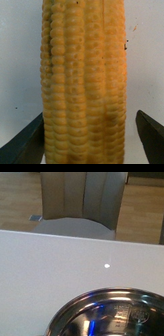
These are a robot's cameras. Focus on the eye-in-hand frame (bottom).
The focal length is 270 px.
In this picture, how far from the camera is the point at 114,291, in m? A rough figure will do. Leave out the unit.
0.43
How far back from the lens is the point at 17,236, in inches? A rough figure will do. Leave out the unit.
34
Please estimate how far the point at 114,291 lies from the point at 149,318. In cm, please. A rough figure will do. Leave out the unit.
7
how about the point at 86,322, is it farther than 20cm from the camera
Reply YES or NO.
YES
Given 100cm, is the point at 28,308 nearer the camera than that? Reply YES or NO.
YES
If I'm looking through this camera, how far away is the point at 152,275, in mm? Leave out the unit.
709
